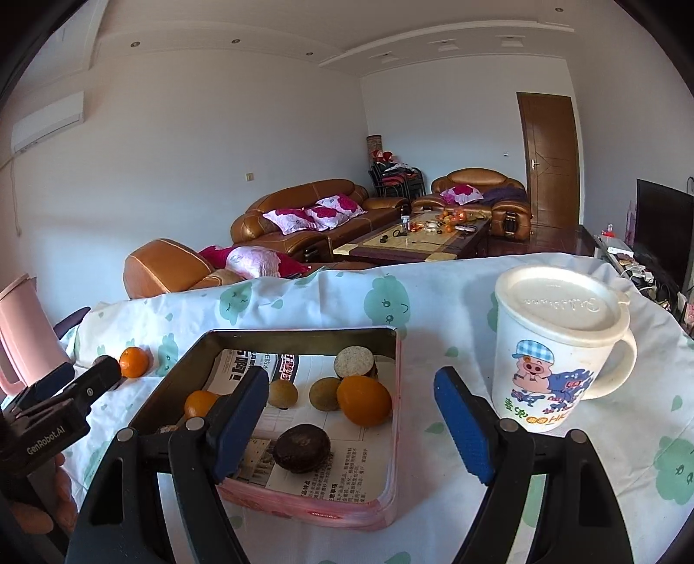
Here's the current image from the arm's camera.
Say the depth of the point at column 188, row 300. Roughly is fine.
0.3 m
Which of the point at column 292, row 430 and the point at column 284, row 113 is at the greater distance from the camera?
the point at column 284, row 113
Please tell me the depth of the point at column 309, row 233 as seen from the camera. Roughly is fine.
2.2 m
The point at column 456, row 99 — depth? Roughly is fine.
3.0 m
